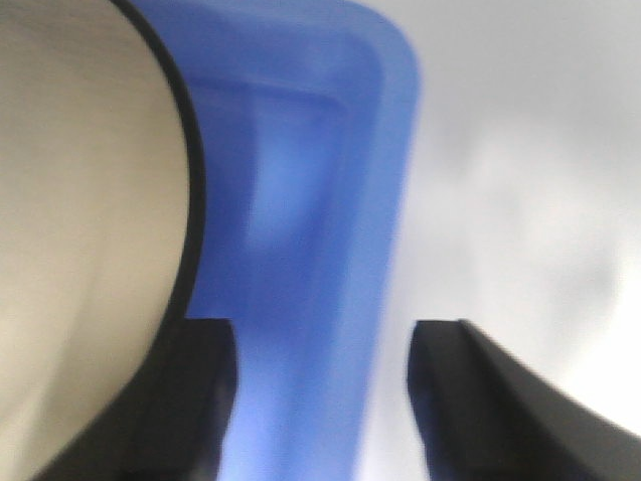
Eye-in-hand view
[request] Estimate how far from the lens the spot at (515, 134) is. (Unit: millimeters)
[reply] 228 mm
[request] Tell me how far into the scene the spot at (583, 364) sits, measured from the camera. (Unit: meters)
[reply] 0.198 m
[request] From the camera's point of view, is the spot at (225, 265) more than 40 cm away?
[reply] No
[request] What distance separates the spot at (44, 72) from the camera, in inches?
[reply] 7.8 in
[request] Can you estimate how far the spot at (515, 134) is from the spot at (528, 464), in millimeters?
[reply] 186 mm
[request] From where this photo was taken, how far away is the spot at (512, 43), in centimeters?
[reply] 24.3 cm
